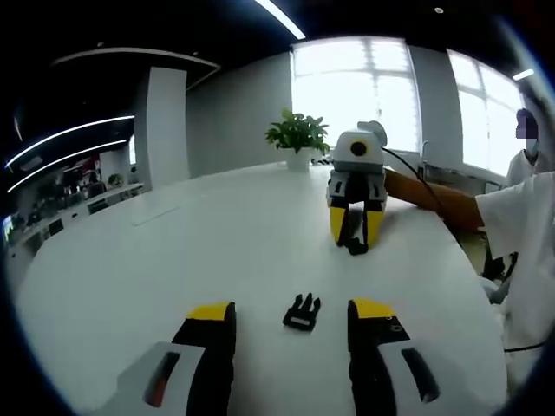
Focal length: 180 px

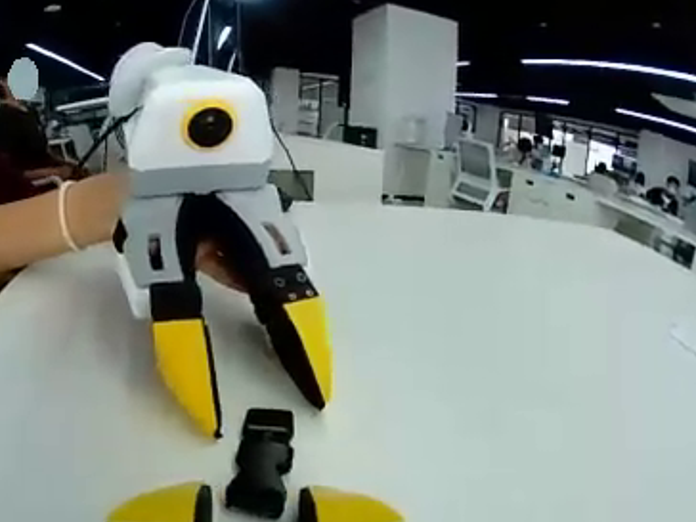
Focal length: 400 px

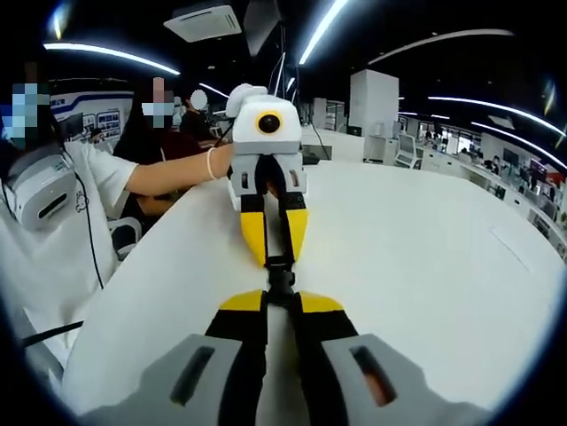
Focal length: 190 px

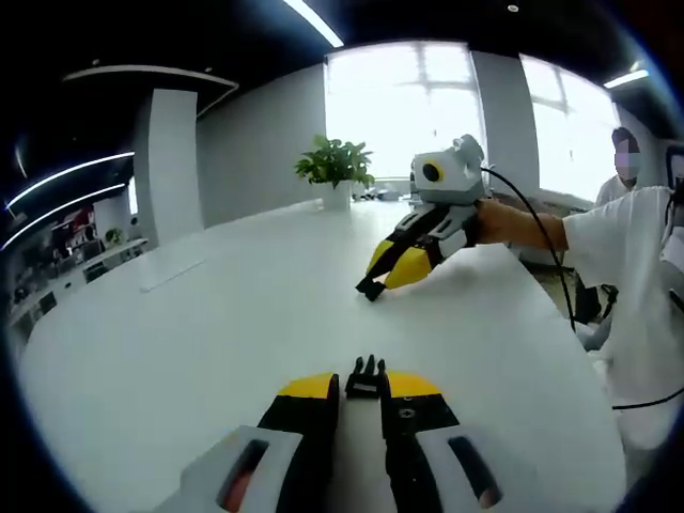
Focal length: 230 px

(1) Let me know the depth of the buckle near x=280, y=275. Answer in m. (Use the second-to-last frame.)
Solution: 0.14
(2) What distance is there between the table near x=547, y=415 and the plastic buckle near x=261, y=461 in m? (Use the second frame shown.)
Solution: 0.15
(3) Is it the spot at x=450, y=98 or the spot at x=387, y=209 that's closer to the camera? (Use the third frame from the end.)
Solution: spot at x=387, y=209
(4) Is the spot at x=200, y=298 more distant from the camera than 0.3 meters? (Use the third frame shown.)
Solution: no
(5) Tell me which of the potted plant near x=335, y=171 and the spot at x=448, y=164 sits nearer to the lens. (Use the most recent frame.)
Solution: spot at x=448, y=164
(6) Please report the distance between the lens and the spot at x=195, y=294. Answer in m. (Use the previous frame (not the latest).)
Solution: 0.12
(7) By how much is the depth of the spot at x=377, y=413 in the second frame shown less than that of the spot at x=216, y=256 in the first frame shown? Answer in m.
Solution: 0.03
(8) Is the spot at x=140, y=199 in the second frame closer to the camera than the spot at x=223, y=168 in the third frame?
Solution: yes
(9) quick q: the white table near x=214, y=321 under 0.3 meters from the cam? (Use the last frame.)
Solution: yes
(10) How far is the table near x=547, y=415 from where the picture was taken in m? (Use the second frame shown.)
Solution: 0.18
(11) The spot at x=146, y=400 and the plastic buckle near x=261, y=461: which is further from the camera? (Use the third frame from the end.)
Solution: spot at x=146, y=400
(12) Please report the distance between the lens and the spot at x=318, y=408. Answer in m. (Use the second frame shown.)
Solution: 0.16
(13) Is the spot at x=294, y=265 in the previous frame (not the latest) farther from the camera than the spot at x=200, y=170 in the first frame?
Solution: no
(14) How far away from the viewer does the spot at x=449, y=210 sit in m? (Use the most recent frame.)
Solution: 0.25
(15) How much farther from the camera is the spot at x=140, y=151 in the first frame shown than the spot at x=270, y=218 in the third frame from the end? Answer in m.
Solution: 1.96
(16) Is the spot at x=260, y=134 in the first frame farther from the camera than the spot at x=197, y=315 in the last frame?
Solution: yes
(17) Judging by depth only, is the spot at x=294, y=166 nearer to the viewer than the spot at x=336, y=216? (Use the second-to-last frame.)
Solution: yes
